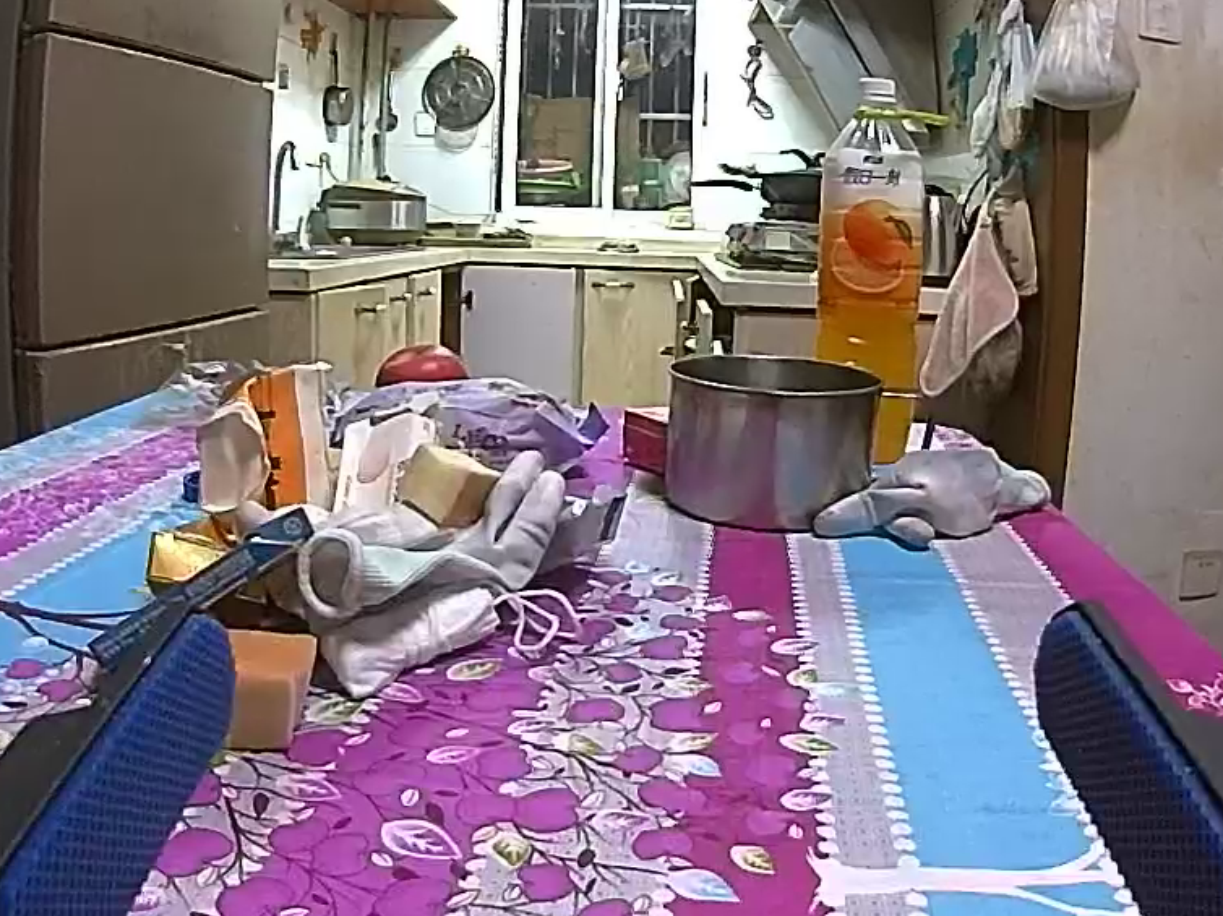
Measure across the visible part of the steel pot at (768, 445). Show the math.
Real size ≈ 12.8 cm
Edges: (667, 436), (869, 451)
Apparent size = √((869 - 667)² + (451 - 436)²) = 203 px
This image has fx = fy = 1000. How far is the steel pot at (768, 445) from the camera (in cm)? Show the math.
Distance from the camera = focal length · real size / apparent size = 1000 · 12.8 / 203 = 63.1 cm
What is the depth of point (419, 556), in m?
0.383
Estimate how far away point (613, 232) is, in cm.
379.0
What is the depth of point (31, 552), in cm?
46.4
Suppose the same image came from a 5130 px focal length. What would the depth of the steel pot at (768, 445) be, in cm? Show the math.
Distance from the camera = focal length · real size / apparent size = 5130 · 12.8 / 203 = 323.5 cm
